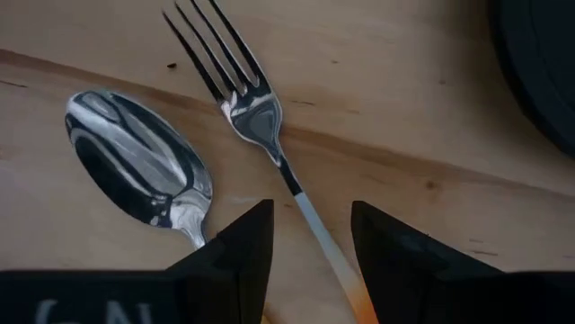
how far to strafe and how far to raise or lower to aim at the spoon located at (142, 163)
[cm] Answer in a sentence. Go 6.4 cm left and 2.0 cm up.
Camera distance of the spoon located at (142, 163), in cm? Tell me briefly. Estimated at 10.6 cm.
quick check: the fork left or right of the tool tip
Tell me briefly. Left, I think.
How far in front of the tool tip does the fork sit along the approach axis, ignoring sideways offset, in cm? Tell me briefly. Close to 1.6 cm.
